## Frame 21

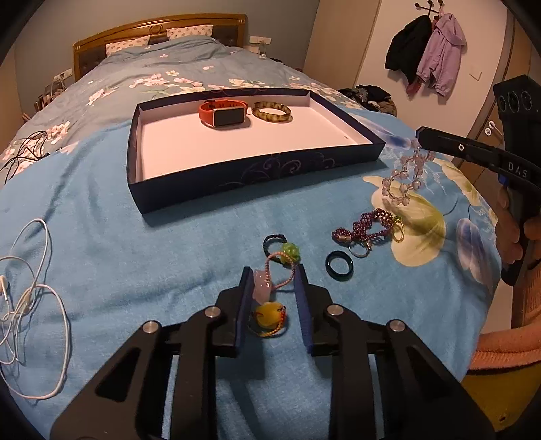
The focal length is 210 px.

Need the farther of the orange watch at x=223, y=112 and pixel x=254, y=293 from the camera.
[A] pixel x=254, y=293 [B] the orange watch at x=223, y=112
B
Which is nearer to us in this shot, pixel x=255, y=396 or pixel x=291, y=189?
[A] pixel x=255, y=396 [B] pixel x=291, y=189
A
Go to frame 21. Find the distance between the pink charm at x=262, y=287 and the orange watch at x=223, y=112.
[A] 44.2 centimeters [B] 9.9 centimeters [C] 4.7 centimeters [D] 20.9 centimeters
D
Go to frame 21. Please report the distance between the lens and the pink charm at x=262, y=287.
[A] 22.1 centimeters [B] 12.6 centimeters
B
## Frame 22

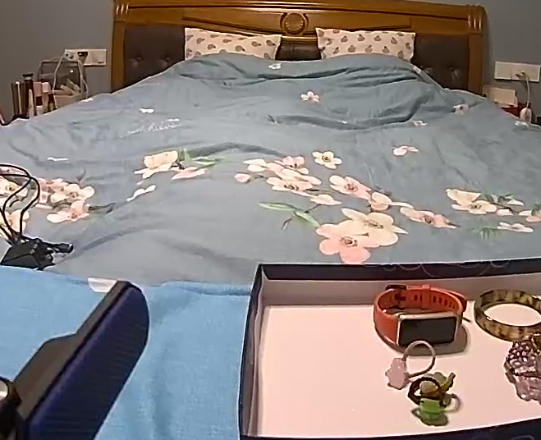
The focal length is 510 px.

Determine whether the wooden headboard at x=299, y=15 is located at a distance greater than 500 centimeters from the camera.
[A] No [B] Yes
A
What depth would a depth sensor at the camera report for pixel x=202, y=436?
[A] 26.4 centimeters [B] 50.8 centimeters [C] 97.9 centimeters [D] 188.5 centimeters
A
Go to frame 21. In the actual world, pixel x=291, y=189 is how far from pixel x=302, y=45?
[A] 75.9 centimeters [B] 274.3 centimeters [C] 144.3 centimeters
B
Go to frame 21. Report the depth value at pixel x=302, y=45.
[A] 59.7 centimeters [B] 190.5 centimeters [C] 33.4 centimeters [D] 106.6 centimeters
B
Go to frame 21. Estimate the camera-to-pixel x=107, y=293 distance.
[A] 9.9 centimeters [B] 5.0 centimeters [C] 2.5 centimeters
A
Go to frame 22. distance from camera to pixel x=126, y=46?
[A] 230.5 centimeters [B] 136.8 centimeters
A
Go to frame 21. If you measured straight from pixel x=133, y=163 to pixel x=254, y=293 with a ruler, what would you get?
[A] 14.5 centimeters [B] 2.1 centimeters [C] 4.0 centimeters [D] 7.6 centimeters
A
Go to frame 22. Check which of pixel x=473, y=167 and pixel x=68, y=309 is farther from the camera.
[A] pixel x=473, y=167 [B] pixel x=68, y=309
A
